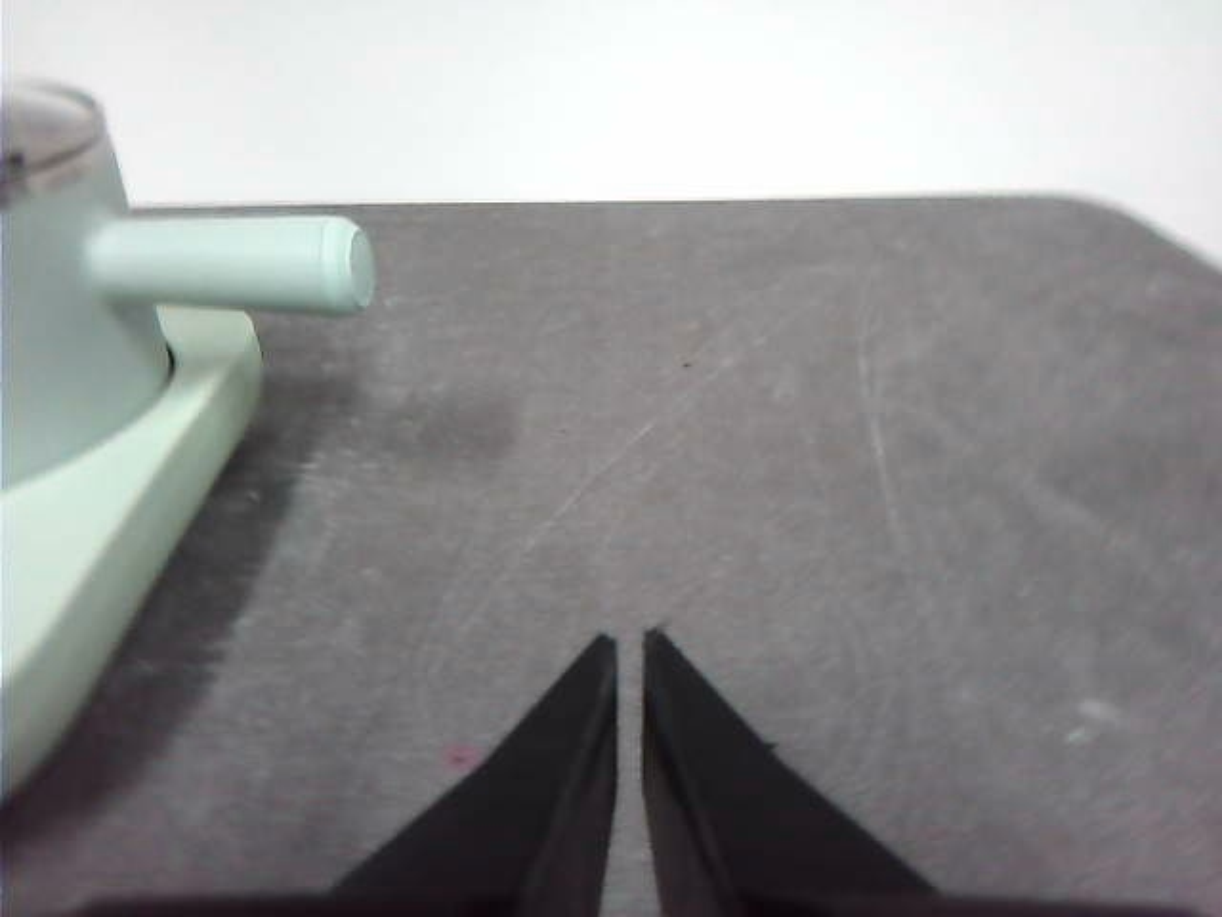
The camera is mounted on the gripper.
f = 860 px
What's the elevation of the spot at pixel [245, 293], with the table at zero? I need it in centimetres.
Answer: approximately 10.4 centimetres
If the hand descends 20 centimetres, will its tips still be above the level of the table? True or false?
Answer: false
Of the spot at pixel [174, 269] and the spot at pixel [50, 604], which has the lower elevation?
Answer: the spot at pixel [50, 604]
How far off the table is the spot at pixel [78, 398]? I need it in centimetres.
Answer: approximately 7.5 centimetres
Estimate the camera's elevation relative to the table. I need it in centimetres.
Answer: approximately 21.4 centimetres
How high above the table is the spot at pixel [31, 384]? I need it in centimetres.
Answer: approximately 8.7 centimetres
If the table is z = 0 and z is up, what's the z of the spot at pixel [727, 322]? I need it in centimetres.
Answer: approximately 0.0 centimetres
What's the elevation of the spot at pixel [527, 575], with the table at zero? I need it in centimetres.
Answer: approximately 0.0 centimetres
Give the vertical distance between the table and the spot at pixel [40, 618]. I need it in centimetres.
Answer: approximately 5.6 centimetres
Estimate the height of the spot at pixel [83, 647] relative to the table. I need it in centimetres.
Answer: approximately 4.2 centimetres
